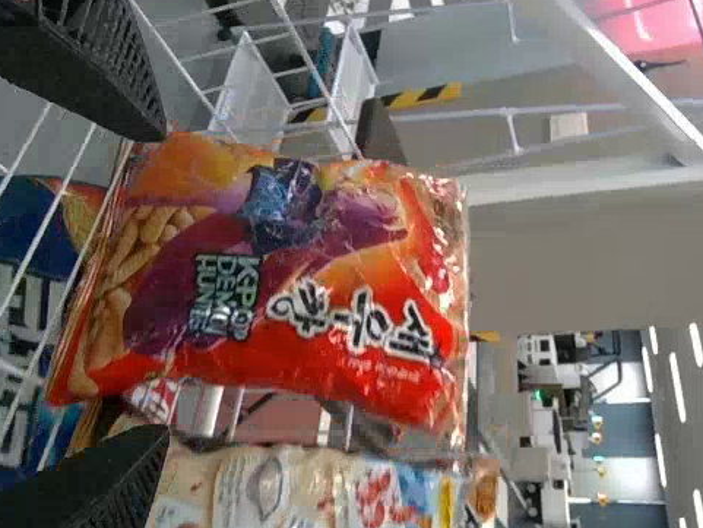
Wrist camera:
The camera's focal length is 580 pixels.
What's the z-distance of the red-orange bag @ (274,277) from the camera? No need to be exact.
28 cm

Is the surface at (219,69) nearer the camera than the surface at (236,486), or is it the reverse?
the surface at (236,486)

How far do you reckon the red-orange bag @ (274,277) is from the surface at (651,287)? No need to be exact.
195 cm

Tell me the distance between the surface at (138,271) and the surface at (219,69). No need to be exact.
195 cm

